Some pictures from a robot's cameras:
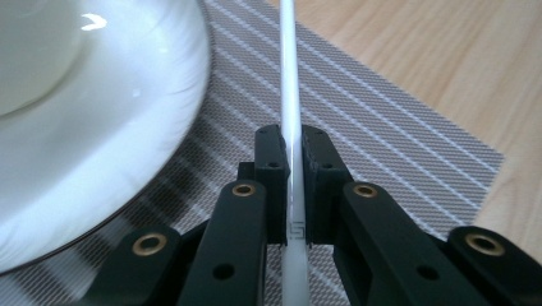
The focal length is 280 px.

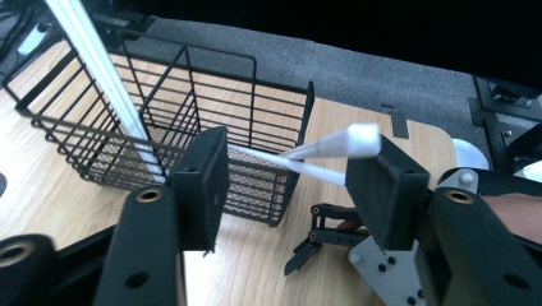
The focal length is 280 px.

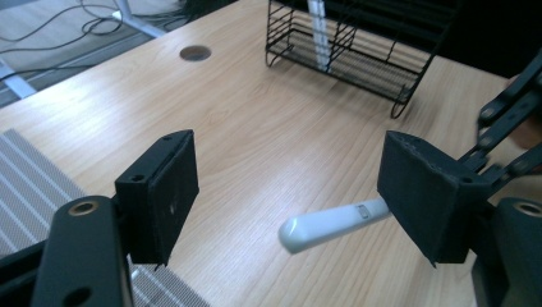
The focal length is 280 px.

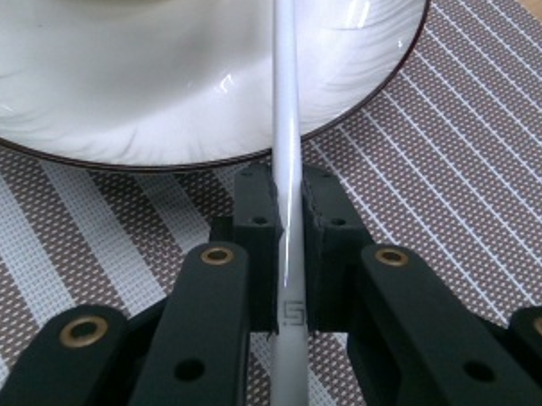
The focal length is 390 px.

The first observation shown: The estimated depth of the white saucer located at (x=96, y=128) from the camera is 13.6 cm.
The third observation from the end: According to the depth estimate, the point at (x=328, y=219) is 30.2 cm from the camera.
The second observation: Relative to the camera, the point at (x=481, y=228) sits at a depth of 6.2 cm.
